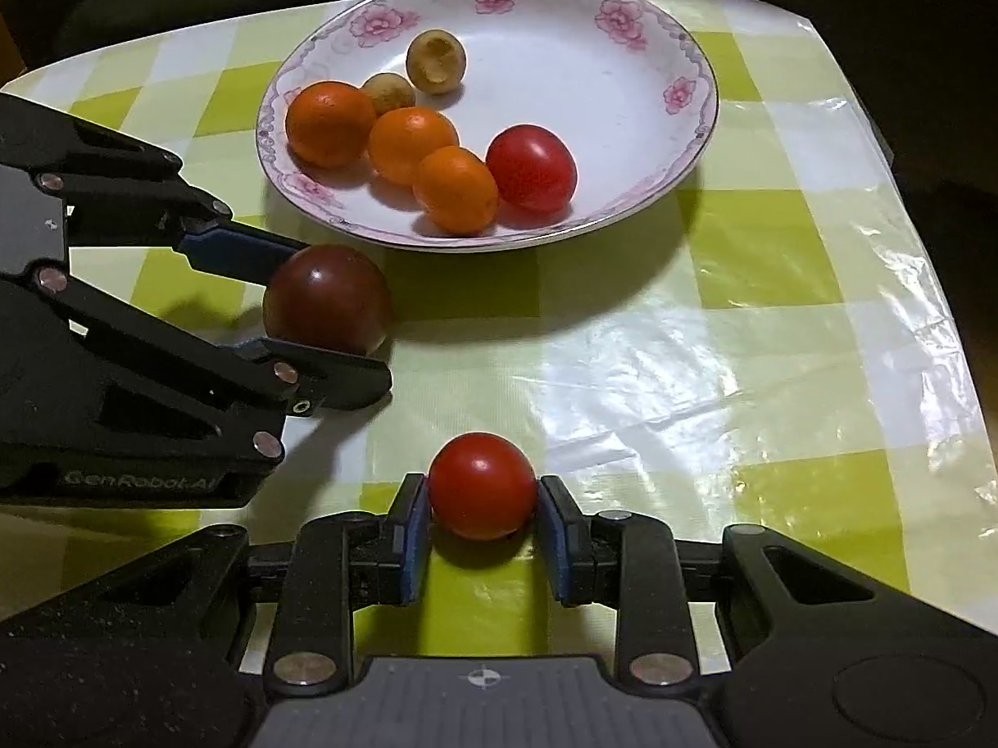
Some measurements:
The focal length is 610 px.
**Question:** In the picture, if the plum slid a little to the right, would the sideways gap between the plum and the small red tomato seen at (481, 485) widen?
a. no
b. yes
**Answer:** a.

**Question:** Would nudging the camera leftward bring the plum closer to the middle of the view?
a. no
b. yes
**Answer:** b.

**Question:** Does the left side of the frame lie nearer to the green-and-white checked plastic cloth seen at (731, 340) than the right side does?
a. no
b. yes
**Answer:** a.

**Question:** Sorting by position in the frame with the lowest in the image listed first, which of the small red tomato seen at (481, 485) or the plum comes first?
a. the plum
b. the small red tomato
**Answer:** b.

